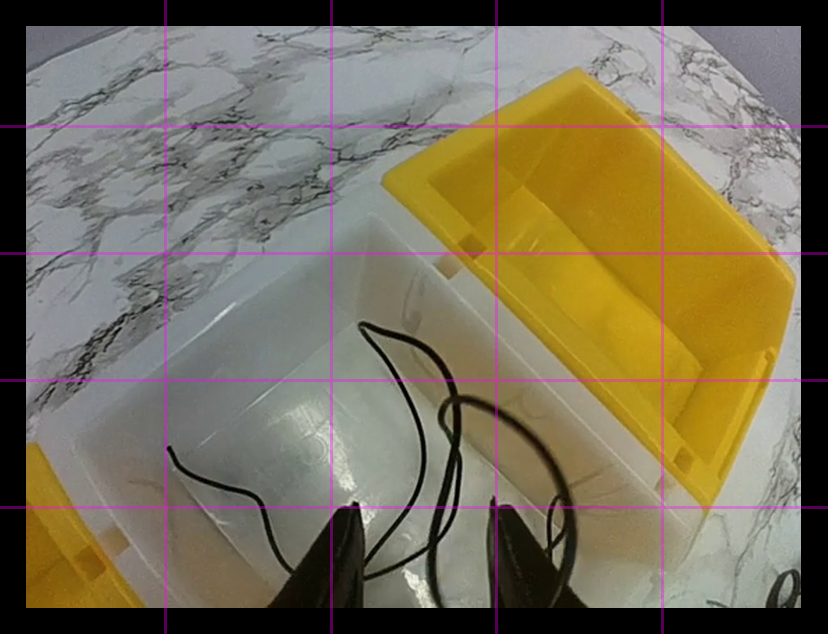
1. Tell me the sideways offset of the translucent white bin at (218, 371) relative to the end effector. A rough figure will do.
60 millimetres to the left
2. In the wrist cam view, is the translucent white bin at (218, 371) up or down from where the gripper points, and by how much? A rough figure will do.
11 millimetres up
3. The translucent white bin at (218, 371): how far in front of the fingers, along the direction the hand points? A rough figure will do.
42 millimetres
